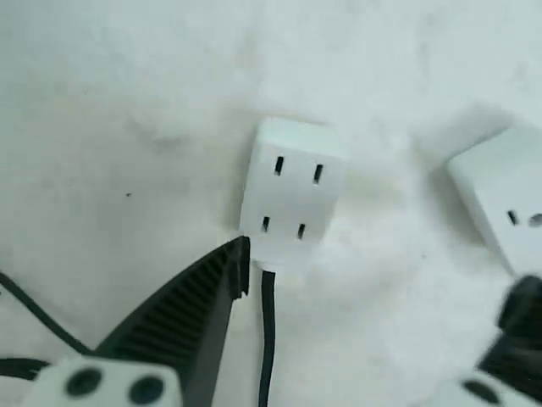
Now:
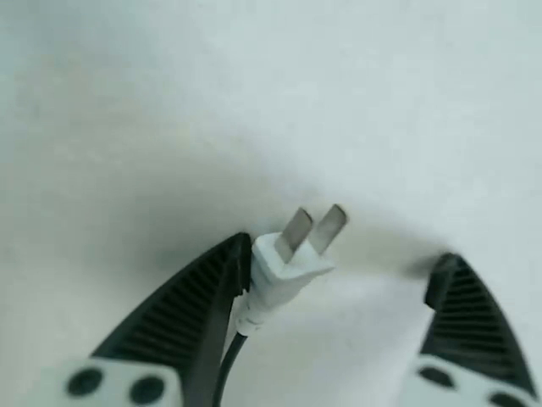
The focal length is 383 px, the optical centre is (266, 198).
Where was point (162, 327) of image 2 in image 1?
on the gripper
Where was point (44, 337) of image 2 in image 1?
out of view
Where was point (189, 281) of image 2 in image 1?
on the gripper
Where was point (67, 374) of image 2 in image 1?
on the gripper
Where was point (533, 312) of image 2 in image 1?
out of view
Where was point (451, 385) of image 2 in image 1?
on the gripper
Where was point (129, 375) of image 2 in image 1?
on the gripper
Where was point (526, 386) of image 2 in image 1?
on the gripper
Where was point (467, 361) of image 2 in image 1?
on the gripper
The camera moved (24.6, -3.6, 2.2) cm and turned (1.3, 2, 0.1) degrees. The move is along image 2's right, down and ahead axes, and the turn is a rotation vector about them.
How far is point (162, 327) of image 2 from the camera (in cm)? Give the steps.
Match in image 1: it moves with the camera, so can't triangulate
Estimated depth ≈ 9.1 cm
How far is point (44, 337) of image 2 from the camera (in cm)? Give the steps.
Match in image 1: out of view, so can't triangulate
Estimated depth ≈ 15.3 cm
